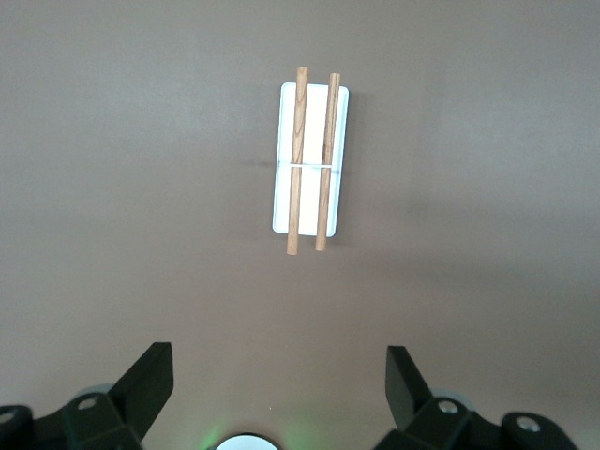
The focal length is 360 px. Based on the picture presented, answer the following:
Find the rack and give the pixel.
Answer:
(311, 158)

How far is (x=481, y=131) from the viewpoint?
0.581 metres

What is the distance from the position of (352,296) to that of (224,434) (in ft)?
1.257

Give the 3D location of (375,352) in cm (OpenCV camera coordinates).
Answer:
(13.4, 22.9, 66.9)

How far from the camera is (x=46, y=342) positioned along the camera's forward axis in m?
0.683

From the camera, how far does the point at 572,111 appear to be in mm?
569

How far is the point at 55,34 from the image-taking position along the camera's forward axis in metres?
0.566

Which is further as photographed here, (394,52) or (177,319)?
(177,319)

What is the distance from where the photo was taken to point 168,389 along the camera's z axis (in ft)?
0.492

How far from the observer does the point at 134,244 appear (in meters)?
0.637

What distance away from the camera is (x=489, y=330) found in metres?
0.653

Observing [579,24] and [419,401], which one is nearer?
[419,401]

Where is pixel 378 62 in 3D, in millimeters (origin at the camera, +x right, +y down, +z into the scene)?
(117, -260, 563)

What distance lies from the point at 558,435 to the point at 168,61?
0.638 meters

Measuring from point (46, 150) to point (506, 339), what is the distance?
34.27 inches

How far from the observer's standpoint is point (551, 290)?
63.4cm

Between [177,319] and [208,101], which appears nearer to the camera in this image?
[208,101]

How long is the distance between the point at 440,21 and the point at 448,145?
0.615ft
